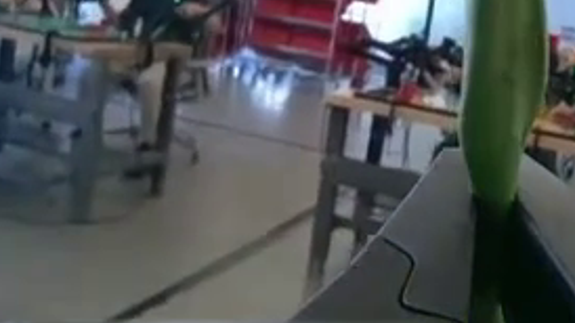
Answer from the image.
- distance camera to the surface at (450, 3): 373.1cm
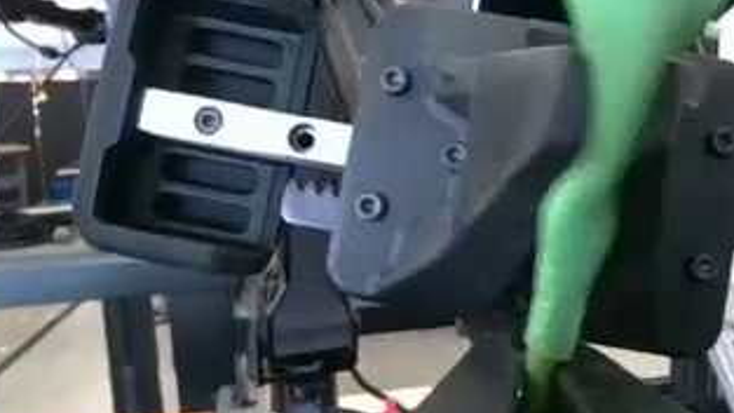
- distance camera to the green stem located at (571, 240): 9.1cm
